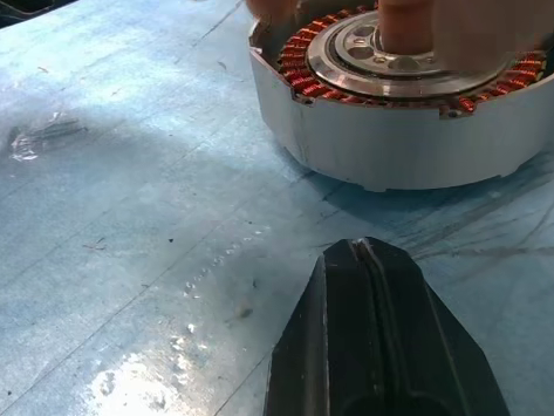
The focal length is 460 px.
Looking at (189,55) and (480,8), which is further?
(189,55)

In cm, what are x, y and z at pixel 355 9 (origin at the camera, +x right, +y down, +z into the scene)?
(2.8, -7.1, 16.4)

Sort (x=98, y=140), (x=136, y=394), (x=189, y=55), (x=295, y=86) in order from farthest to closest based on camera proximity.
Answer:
(x=189, y=55) > (x=98, y=140) > (x=295, y=86) > (x=136, y=394)

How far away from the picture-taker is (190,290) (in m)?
0.12

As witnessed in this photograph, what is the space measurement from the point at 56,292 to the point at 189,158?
0.06 metres

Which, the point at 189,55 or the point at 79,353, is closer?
the point at 79,353

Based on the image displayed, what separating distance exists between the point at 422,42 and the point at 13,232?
0.13m

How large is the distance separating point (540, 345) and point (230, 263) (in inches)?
2.97

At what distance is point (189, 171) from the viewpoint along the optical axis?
15.4cm

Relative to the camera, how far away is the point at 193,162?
0.16m

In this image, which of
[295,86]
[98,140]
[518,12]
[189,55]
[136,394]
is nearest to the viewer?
[518,12]

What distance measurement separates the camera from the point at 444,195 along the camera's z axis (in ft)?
0.43

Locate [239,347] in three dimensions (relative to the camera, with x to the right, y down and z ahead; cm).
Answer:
(-0.8, 3.1, 10.6)

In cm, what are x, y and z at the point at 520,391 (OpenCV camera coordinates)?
(4.9, 3.7, 9.0)

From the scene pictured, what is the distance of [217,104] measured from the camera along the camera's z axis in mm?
183

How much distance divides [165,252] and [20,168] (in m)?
0.08

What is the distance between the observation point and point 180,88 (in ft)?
0.64

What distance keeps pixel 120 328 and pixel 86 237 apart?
37mm

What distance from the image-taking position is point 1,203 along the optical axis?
15.5 cm

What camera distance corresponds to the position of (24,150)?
0.577ft

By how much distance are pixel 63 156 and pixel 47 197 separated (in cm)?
2.2

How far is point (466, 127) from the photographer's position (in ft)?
0.36
